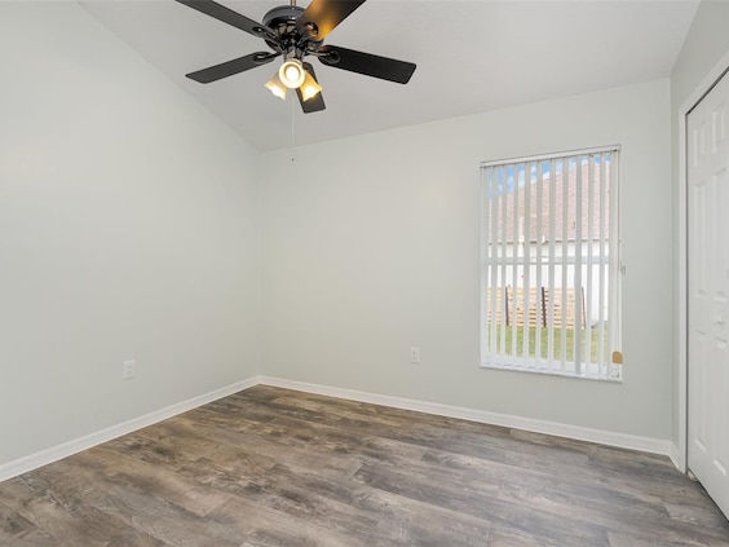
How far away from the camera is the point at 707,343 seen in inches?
74.5

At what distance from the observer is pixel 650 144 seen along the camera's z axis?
7.73 ft

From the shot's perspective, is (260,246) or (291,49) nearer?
(291,49)

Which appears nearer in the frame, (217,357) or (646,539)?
(646,539)

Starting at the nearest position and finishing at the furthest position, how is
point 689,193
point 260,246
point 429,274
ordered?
point 689,193 < point 429,274 < point 260,246

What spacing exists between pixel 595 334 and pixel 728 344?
872 millimetres

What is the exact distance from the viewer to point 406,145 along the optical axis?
3.11 meters

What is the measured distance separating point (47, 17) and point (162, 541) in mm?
2974

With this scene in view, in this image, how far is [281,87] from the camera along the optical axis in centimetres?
171

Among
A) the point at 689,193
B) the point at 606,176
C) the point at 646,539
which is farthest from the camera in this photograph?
the point at 606,176

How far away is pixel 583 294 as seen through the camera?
2.55 m

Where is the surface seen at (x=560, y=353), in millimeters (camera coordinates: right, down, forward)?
(1412, 579, 2635)

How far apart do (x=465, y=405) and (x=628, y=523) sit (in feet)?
4.20

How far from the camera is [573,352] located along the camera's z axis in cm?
259

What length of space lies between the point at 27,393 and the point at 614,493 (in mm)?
3328

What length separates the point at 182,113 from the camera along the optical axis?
3.02 metres

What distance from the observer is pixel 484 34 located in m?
2.17

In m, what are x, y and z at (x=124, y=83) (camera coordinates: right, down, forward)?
(-1.74, -1.38, 2.60)

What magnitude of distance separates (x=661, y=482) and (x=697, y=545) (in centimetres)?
50

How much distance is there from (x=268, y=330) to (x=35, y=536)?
7.66 feet

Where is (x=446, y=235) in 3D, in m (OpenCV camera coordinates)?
(0.67, -0.31, 2.96)

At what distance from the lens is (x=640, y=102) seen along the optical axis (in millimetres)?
2377

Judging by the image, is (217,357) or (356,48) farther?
(217,357)
